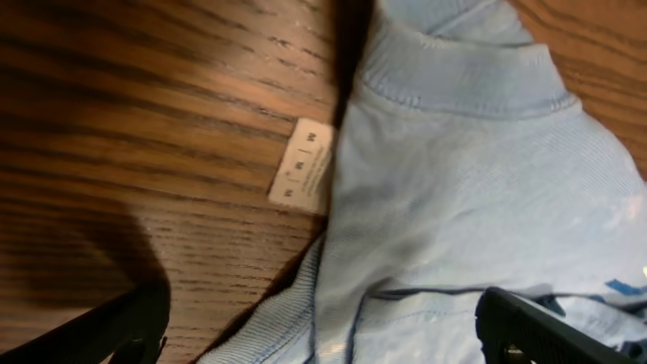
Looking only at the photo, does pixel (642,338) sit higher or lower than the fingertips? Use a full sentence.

In the photo, pixel (642,338) appears lower than the fingertips.

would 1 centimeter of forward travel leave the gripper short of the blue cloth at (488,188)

Yes.

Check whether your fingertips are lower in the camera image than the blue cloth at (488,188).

Yes.

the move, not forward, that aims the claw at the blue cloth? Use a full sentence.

Relative to where the gripper currently aims, the blue cloth lies 5.5 centimeters right and 2.3 centimeters up.

